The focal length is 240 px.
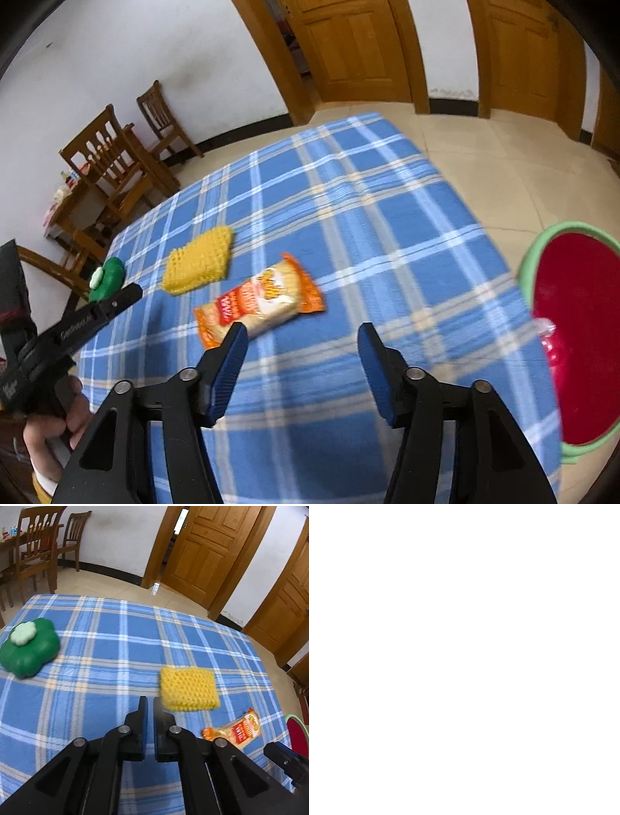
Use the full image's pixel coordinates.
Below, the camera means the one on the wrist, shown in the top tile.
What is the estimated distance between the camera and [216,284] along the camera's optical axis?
0.684 feet

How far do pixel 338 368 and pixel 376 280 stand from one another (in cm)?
6.3

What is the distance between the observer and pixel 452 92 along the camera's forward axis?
0.978m

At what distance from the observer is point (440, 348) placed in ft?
0.387

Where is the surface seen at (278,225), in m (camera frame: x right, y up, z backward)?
(-0.024, 0.037, -0.219)

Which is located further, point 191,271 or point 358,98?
point 358,98

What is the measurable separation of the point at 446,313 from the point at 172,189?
1.731 m

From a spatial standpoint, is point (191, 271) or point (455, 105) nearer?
point (191, 271)

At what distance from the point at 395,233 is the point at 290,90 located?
1665 millimetres

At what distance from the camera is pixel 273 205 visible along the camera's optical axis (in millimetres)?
238

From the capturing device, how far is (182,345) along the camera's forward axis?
0.187m

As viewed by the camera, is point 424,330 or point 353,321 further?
point 353,321

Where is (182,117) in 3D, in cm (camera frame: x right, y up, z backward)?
(-108.6, 132.1, -162.5)

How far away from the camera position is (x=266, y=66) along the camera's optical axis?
117.8 cm

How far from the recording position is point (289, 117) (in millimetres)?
1534

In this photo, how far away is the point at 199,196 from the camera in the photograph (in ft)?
1.046

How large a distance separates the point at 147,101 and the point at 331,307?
2.416 metres
